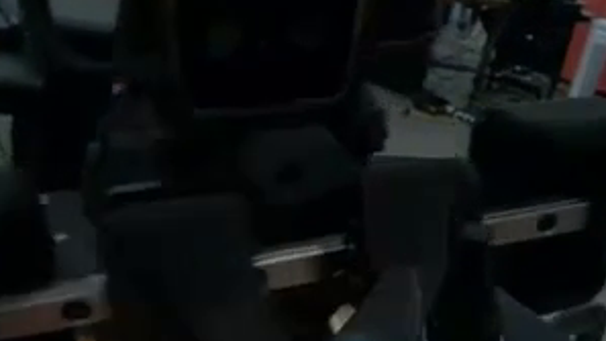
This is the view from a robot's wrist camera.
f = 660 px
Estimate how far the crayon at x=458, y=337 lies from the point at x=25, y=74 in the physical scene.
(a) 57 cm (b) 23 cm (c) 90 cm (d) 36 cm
c
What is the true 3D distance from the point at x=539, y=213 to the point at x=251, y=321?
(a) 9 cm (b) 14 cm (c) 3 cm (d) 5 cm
a
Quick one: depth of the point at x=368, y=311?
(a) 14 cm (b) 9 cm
b
